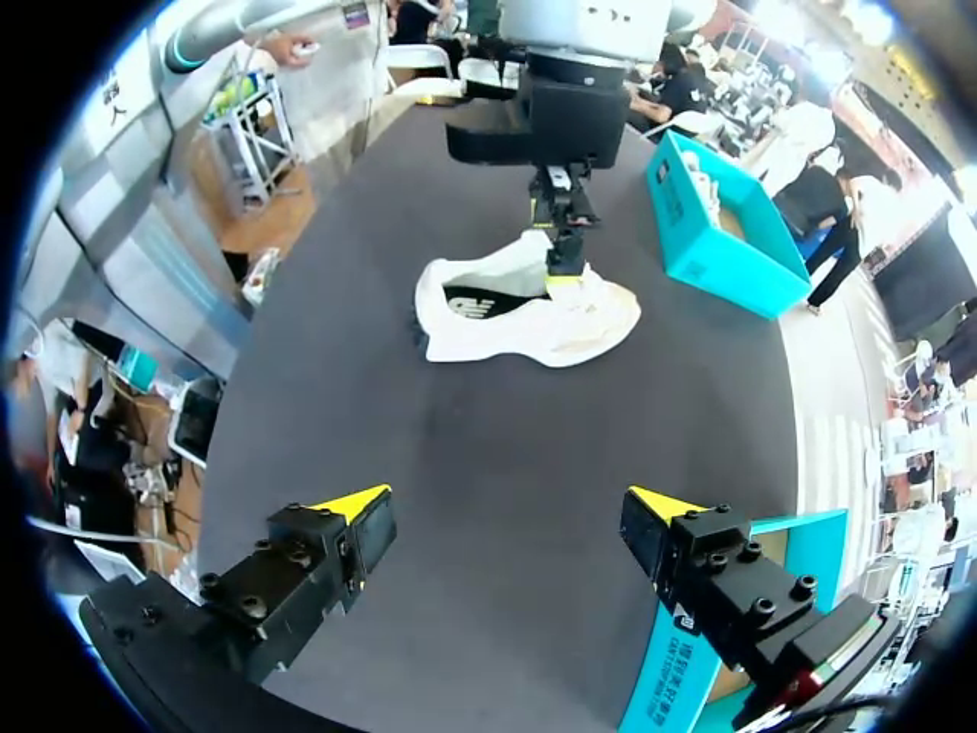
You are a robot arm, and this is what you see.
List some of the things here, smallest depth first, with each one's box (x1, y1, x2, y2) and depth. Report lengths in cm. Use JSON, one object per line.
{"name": "white sneaker", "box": [415, 231, 641, 368], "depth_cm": 38.2}
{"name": "turquoise box", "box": [647, 131, 811, 319], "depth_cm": 41.5}

